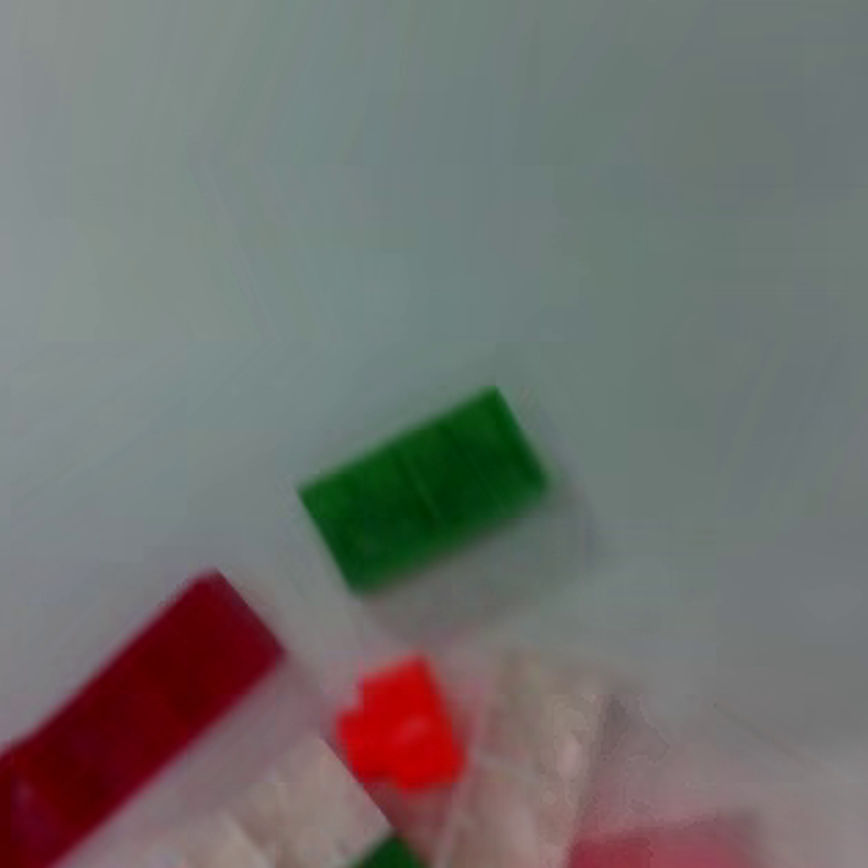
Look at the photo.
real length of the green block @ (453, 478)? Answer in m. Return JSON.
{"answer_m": 0.032}
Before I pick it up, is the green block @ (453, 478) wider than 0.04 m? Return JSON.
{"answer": false}
